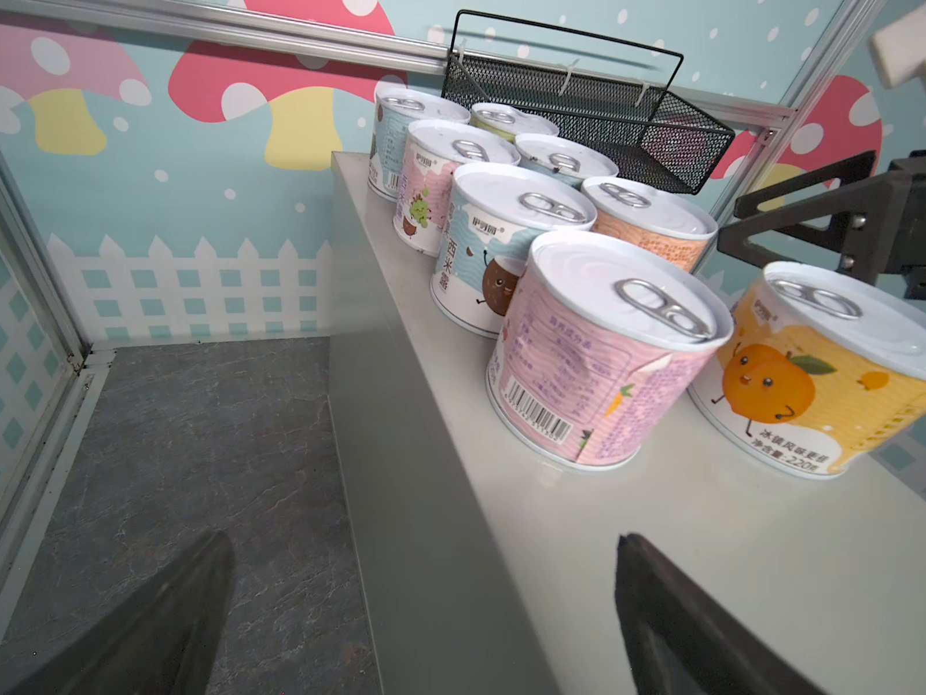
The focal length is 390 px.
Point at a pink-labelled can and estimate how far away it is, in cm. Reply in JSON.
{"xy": [613, 331], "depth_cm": 12.0}
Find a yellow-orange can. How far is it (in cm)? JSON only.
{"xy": [837, 363], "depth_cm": 14.5}
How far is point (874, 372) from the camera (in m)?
0.139
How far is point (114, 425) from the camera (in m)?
0.511
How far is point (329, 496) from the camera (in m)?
0.491
